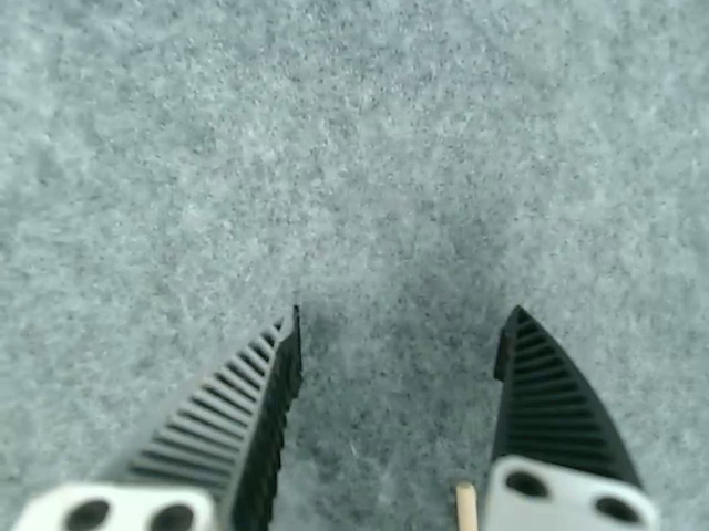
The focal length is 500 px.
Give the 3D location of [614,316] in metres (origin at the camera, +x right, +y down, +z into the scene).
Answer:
(0.085, 0.016, 0.164)

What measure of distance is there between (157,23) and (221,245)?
0.056 meters

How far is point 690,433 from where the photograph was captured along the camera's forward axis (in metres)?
0.176

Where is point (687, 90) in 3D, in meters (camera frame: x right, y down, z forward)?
(0.113, -0.060, 0.169)

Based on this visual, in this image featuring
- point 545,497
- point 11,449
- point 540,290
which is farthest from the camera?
point 540,290

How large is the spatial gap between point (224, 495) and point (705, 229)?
0.179 metres

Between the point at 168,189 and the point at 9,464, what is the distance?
76 millimetres

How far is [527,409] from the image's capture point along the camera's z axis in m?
0.092

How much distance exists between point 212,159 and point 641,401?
0.157 m

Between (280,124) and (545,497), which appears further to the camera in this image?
(280,124)

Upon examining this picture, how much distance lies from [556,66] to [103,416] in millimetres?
161

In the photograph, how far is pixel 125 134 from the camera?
0.402 feet

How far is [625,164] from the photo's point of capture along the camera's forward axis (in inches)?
6.39

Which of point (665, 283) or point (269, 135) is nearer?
point (269, 135)

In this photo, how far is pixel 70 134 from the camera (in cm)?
11.9

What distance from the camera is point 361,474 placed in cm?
14.3

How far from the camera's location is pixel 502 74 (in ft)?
0.487

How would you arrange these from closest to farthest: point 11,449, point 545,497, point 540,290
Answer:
point 545,497 < point 11,449 < point 540,290

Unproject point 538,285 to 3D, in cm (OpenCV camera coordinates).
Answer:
(5.7, 0.6, 15.5)

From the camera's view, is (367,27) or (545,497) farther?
(367,27)

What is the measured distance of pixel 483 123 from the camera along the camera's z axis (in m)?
0.148

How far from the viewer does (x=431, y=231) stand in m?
0.145

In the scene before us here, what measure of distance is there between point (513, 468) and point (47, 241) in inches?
4.41
